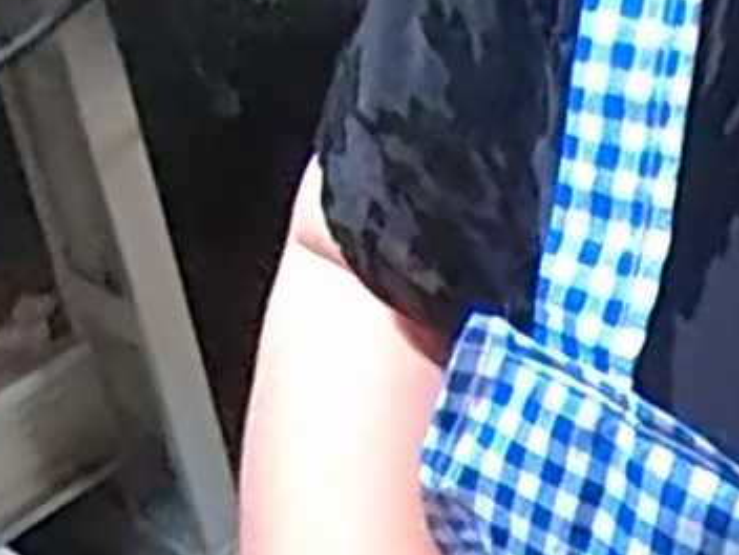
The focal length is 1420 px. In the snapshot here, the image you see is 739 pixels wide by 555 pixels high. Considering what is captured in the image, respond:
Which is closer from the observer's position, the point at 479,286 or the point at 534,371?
the point at 534,371

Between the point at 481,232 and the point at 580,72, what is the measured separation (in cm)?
10.1

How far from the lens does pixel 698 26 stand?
24.1cm

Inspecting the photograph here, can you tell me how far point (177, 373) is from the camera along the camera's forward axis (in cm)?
110.6

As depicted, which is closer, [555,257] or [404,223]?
[555,257]

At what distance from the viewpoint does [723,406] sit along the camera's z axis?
23.8cm

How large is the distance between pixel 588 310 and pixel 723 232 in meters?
0.031

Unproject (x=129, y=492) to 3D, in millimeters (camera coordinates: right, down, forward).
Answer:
(-202, 182, 1221)

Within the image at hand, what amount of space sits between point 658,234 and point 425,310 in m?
0.140

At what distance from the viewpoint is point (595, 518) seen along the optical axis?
25.6 cm

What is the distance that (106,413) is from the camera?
3.970 ft

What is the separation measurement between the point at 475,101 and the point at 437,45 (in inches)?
0.63

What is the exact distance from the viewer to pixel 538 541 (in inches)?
10.53

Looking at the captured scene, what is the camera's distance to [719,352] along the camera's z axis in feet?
0.781

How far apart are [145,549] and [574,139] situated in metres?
1.008

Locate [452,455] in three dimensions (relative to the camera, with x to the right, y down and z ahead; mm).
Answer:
(17, 35, 282)

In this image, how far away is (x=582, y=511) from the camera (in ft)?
0.849

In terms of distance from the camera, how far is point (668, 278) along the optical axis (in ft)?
0.810

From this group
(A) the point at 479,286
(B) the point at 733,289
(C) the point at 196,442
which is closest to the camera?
(B) the point at 733,289

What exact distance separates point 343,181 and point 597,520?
158 millimetres

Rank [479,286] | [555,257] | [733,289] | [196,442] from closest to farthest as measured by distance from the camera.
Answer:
[733,289], [555,257], [479,286], [196,442]

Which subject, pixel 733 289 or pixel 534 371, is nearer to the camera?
pixel 733 289

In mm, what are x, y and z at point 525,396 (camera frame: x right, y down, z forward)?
(30, 23, 269)
